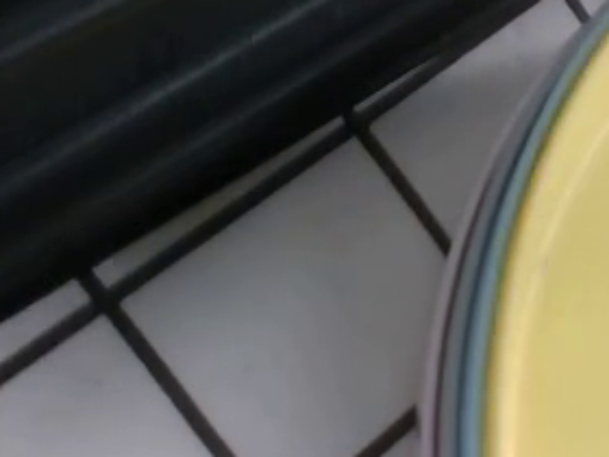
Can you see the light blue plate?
yes
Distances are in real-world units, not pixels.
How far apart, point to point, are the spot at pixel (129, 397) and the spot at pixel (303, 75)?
0.05 m
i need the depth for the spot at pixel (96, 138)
0.18 m
